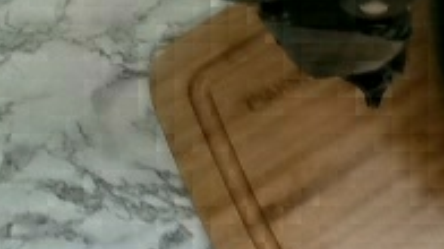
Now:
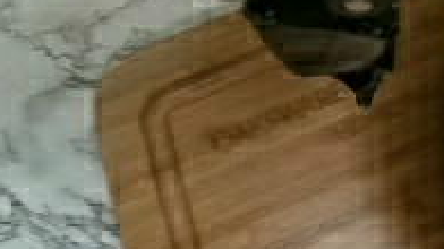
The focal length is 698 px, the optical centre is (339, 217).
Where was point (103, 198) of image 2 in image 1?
[167, 166]
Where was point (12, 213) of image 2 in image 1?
[96, 189]
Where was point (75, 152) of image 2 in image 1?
[138, 132]
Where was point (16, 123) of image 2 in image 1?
[86, 114]
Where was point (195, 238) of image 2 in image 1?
[248, 186]
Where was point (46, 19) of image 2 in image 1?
[95, 25]
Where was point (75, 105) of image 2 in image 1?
[131, 93]
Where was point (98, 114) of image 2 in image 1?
[153, 95]
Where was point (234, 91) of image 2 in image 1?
[261, 60]
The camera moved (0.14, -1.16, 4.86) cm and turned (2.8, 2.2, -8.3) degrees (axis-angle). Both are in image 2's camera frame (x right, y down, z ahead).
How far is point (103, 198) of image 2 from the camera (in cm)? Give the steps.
Same point in image 1: (167, 166)
Lens distortion: small
Corrected for the turn = (167, 166) rotated by (-2.8, -2.2, 8.3) degrees = (146, 173)
Parallax in x = 146 - 103 = 43 px
Pixels from centre = 146 - 339 = -193 px
Depth = (focal length * move right - pixels from centre * move ahead) / parallax = (698 * 0.14 - (-193) * 4.86) / 43 = (97.72 - (-937.98)) / 43 = 1035.7 / 43 = 24.1 cm
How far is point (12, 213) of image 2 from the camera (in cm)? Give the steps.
Same point in image 1: (96, 189)
Lens distortion: small
Corrected for the turn = (96, 189) rotated by (-2.8, -2.2, 8.3) degrees = (70, 186)
Parallax in x = 70 - 12 = 58 px
Pixels from centre = 70 - 339 = -269 px
Depth = (focal length * move right - pixels from centre * move ahead) / parallax = (698 * 0.14 - (-269) * 4.86) / 58 = (97.72 - (-1307.34)) / 58 = 1405.06 / 58 = 24.2 cm
